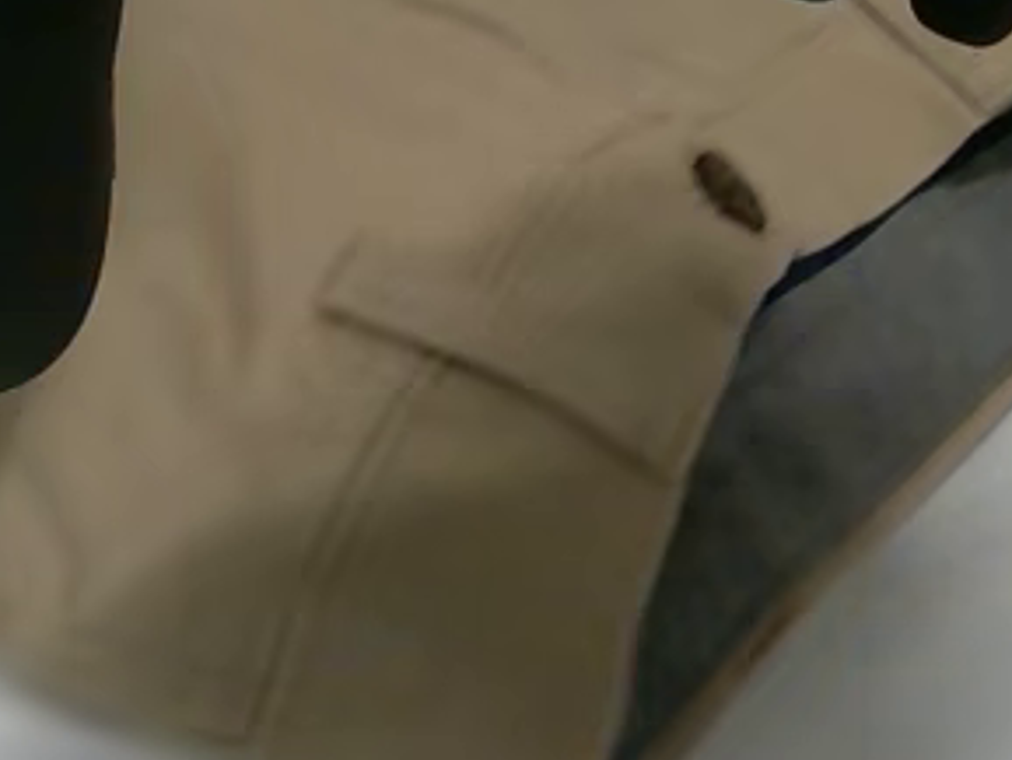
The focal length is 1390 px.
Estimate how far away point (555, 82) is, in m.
0.29
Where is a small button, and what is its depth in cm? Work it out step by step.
Location: (726, 190)
Opposite edges: (695, 158), (765, 227)
Span in pixels = sqrt((765 - 695)**2 + (227 - 158)**2) = 98 px
True span ~ 2.1 cm
Distance = focal length * true span / span in pixels = 1390 * 2.1 / 98 = 29.8 cm
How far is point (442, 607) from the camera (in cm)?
19.3
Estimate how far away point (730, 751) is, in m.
0.19
